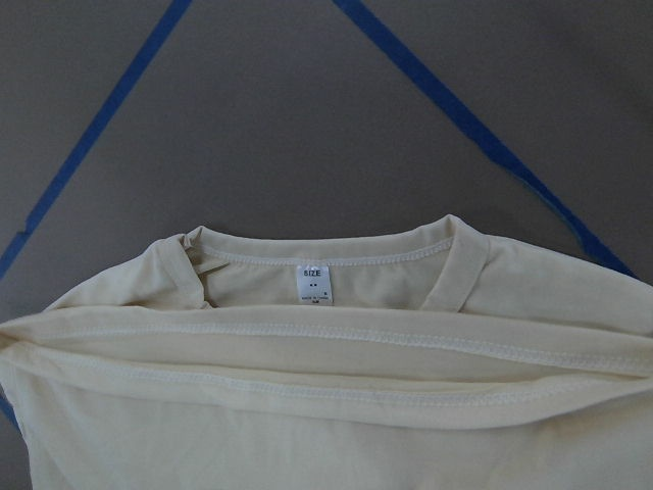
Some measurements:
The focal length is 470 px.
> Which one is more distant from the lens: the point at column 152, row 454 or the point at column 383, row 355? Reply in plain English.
My answer is the point at column 152, row 454.
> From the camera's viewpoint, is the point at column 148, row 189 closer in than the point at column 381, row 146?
no
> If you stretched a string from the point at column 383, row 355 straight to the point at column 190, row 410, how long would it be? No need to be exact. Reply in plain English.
Roughly 14 centimeters in a straight line.
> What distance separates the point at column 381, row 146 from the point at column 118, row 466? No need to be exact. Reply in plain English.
About 29 centimeters apart.
